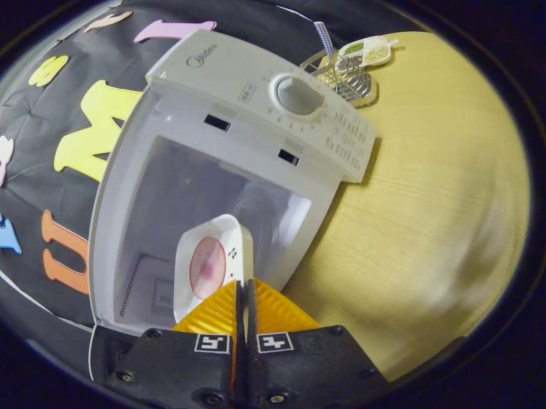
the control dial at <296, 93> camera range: 13cm
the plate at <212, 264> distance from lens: 19cm
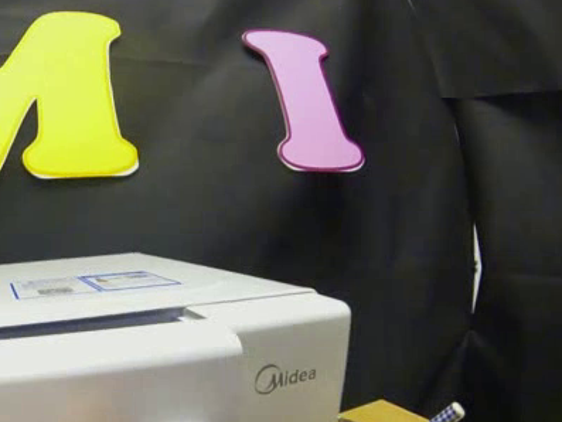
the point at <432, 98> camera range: 93cm
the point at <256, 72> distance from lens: 68cm
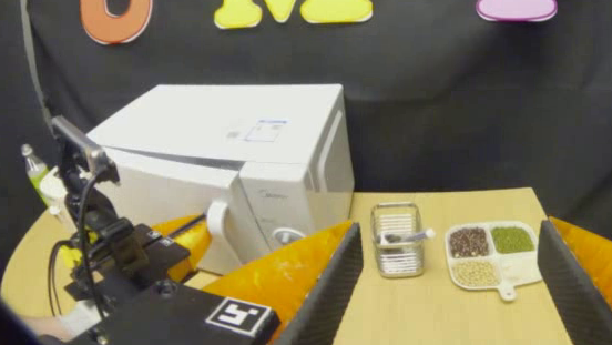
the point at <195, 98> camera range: 65cm
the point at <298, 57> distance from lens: 69cm
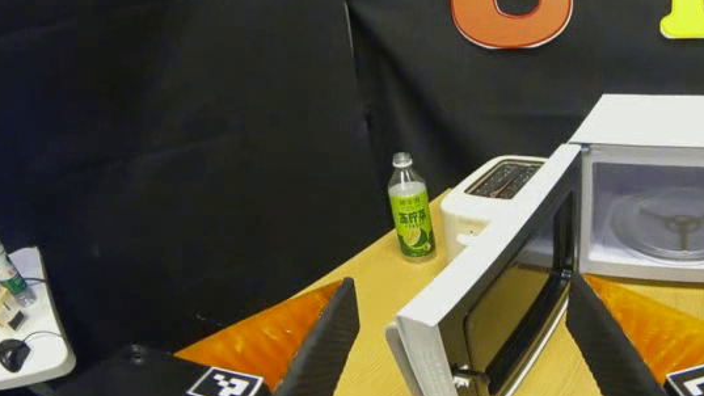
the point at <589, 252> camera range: 51cm
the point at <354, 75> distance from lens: 94cm
